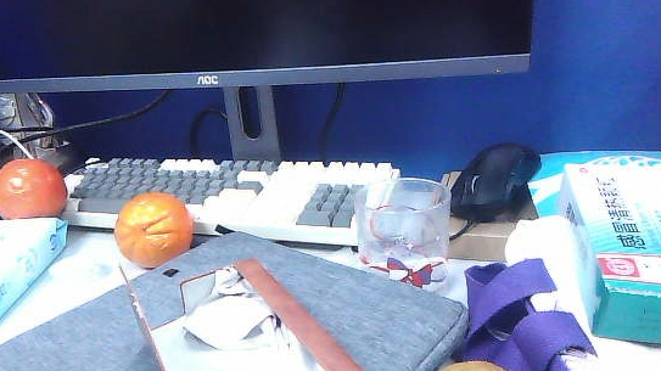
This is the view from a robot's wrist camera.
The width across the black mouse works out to 7 centimeters.
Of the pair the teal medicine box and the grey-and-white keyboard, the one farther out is the grey-and-white keyboard.
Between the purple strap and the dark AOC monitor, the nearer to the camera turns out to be the purple strap.
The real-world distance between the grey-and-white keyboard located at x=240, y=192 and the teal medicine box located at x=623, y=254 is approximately 40 centimeters.
